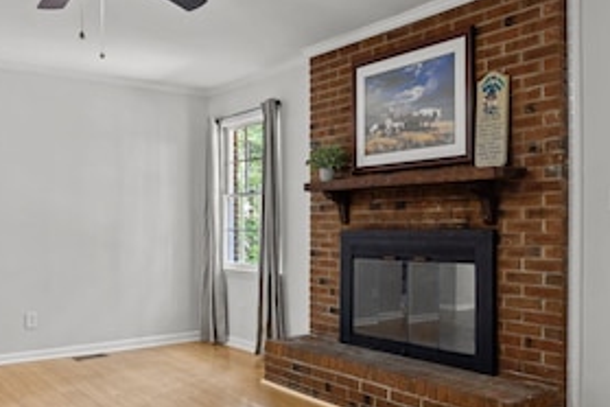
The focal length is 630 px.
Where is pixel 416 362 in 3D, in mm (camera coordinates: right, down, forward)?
(644, 942, 3685)

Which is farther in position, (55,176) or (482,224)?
(55,176)

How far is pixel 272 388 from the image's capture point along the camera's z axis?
4.14m

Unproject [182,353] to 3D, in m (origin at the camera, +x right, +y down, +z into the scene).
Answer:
(-1.05, 1.28, 5.21)

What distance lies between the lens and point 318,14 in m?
4.00

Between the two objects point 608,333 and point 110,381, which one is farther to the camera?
point 110,381

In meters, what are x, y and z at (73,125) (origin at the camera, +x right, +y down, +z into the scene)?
(-1.95, -0.64, 5.20)

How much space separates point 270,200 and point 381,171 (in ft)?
4.28

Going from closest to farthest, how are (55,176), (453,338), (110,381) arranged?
(453,338) < (110,381) < (55,176)

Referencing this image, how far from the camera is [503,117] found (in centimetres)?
343

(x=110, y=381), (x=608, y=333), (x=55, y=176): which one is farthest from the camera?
(x=55, y=176)

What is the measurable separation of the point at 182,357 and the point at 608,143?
3.48 metres

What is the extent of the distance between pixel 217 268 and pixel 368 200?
1.98m

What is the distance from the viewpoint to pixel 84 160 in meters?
5.23

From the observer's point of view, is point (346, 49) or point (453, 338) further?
point (346, 49)

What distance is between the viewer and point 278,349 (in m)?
4.18

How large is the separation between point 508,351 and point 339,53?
232cm

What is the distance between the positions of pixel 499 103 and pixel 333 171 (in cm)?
128

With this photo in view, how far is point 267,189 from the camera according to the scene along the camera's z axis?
5.15 metres

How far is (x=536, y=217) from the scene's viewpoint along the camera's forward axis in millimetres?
3306

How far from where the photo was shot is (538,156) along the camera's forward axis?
331cm

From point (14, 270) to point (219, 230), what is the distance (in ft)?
5.94

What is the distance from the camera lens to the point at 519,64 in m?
3.42
